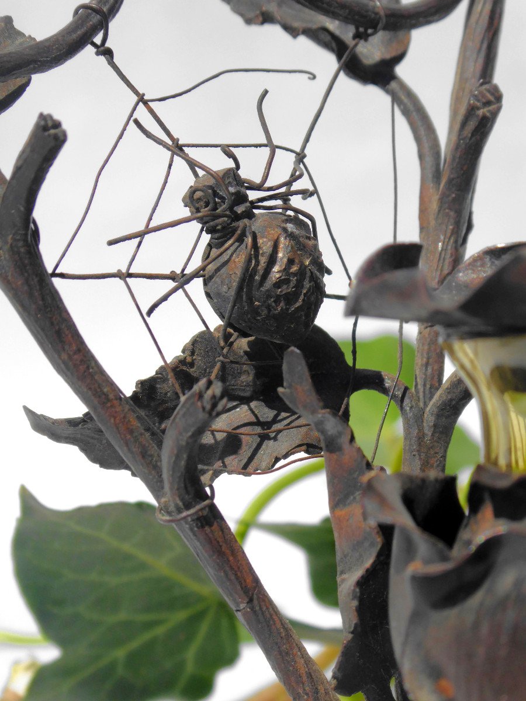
the metal wire strand @ (96, 183) width, estimated: 0.1 centimeters.
the metal spider sculpture @ (253, 247) width estimate: 4.7 centimeters.
true width of the wrought iron spider web @ (190, 162): 8.3 centimeters.
